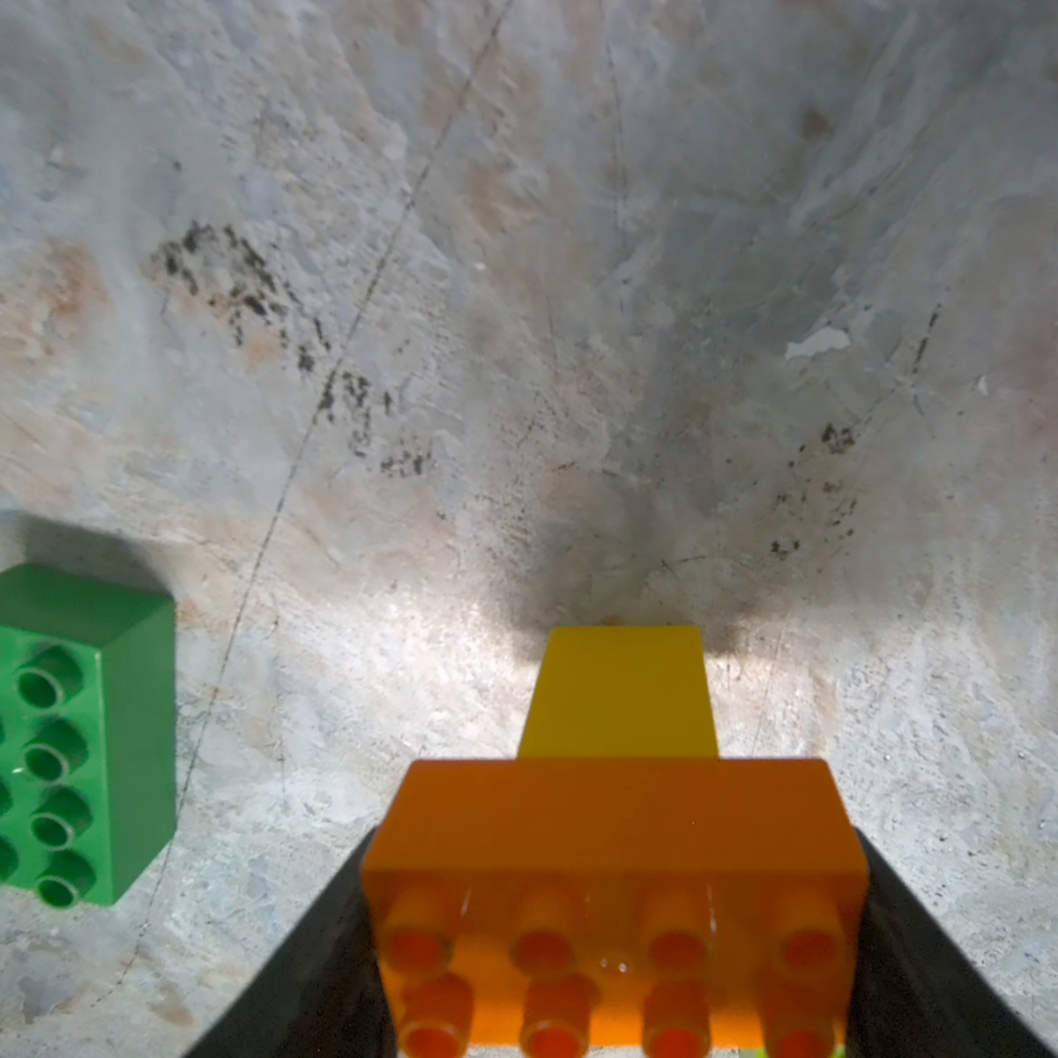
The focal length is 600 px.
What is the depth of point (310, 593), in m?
0.124
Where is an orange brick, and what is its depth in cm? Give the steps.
Pixel: (601, 901)
Endpoints: (370, 908), (860, 908)
Apparent size = 860 - 370 = 490 px
True size ≈ 6.0 cm
Depth = focal length * true size / apparent size = 600 * 6.0 / 490 = 7.3 cm
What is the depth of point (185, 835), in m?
0.146
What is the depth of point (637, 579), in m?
0.123
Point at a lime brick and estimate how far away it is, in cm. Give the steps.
Pixel: (49, 655)
Endpoints: (46, 568), (50, 904)
Apparent size = sqrt((50 - 46)^2 + (904 - 568)^2) = 336 px
True size ≈ 6.6 cm
Depth = focal length * true size / apparent size = 600 * 6.6 / 336 = 11.8 cm
